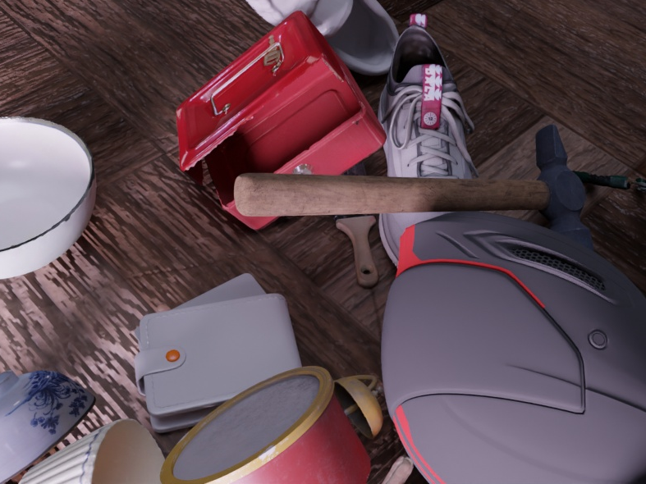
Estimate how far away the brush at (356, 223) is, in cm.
69.3
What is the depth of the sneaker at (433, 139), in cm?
68.6
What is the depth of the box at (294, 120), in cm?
67.7
